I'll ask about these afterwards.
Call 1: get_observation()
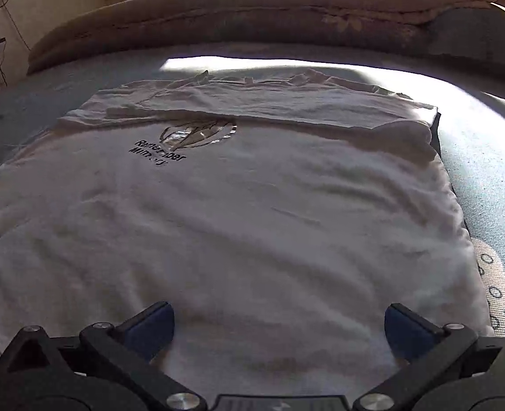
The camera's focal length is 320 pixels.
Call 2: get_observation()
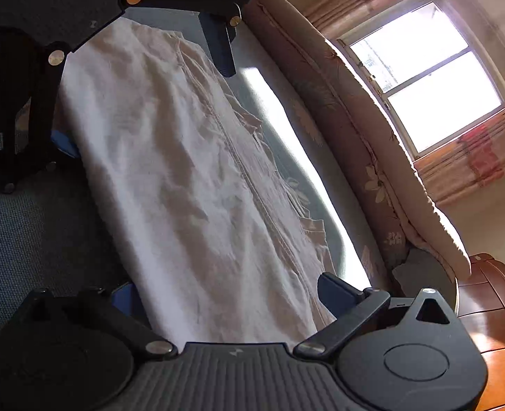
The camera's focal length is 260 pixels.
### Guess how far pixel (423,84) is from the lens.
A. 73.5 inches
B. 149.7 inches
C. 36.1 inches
A

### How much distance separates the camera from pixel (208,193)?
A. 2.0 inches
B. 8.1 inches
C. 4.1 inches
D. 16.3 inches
B

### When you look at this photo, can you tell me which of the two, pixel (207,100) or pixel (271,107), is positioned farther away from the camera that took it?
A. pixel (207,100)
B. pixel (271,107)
B

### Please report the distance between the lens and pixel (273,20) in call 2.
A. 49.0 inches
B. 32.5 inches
B

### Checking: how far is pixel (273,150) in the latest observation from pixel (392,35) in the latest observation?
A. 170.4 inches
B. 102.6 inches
B

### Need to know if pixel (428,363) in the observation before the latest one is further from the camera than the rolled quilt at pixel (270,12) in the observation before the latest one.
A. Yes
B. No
B

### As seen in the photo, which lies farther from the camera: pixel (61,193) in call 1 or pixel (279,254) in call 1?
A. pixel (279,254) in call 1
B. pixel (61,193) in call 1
B

